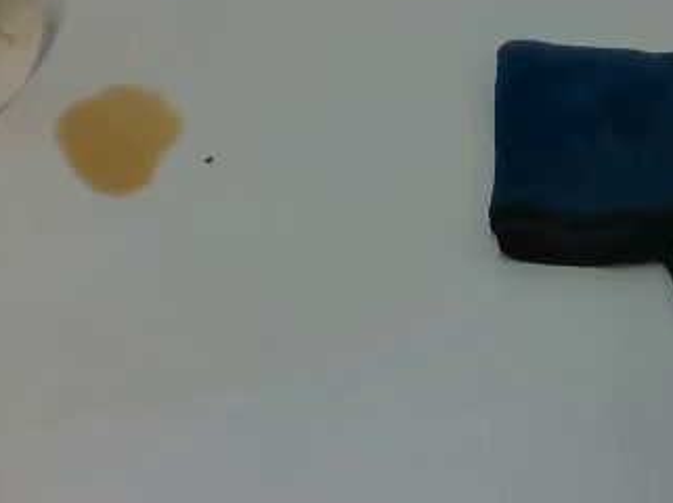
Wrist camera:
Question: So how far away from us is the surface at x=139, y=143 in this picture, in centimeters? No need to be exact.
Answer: 62

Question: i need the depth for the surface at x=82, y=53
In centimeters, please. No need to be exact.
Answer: 66

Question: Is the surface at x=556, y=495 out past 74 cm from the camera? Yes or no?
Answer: no

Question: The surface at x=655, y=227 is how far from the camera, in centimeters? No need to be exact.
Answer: 54

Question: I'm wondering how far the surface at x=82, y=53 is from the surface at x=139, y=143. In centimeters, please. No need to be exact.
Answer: 7

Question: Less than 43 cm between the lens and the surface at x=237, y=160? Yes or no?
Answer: no

